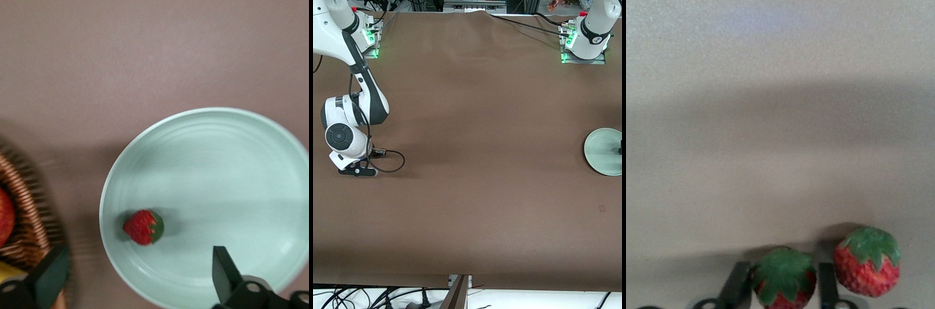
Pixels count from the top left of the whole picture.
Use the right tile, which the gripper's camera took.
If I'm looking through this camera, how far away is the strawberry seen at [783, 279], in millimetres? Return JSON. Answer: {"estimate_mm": 144}
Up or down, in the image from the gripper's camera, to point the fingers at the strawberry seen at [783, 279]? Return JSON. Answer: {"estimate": "up"}
